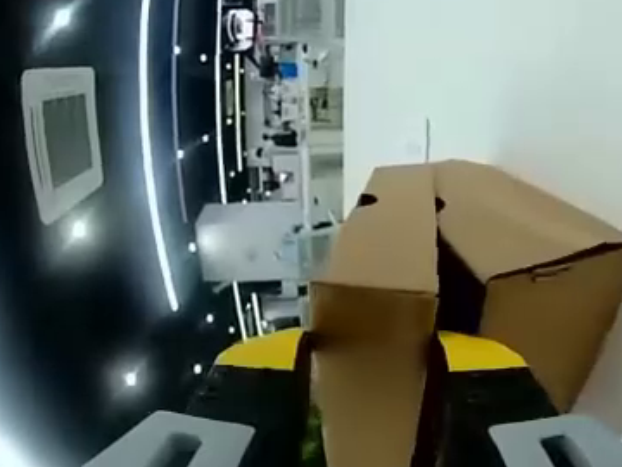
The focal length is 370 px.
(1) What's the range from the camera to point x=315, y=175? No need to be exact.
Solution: The camera is 333 centimeters from point x=315, y=175.
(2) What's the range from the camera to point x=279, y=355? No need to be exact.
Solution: The camera is 10 centimeters from point x=279, y=355.
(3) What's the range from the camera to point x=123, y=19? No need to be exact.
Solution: The camera is 278 centimeters from point x=123, y=19.
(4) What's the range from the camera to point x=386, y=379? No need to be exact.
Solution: The camera is 11 centimeters from point x=386, y=379.
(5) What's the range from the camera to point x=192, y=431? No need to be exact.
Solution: The camera is 7 centimeters from point x=192, y=431.
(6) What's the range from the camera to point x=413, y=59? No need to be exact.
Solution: The camera is 39 centimeters from point x=413, y=59.
